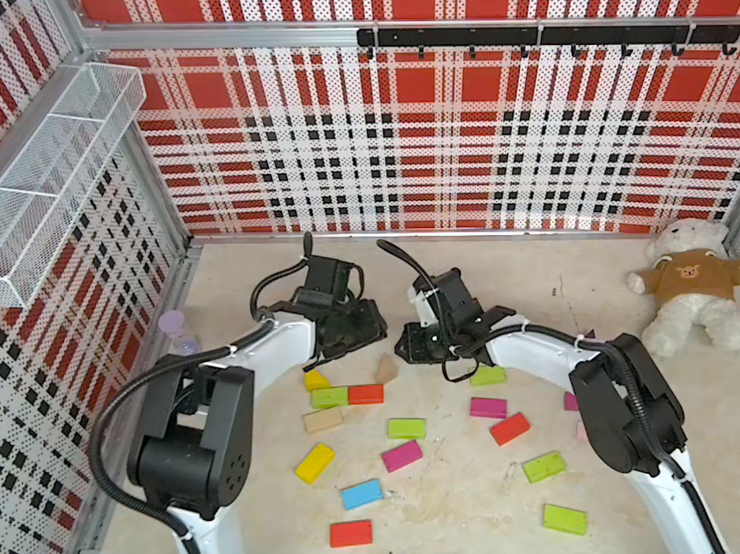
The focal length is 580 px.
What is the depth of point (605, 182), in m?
1.195
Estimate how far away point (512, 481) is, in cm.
90.1
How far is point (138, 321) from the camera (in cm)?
112.1
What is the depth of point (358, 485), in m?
0.889
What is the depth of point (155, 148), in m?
1.103
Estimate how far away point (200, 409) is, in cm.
56.0
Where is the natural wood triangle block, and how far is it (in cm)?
(386, 368), 102.8 cm
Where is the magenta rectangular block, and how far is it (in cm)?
(394, 459), 91.8 cm
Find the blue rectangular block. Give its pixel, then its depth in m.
(359, 494), 0.887 m
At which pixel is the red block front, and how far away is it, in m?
(359, 533), 0.848 m
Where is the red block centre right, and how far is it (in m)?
(507, 430), 0.953 m
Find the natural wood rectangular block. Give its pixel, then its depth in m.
(313, 420), 0.959 m
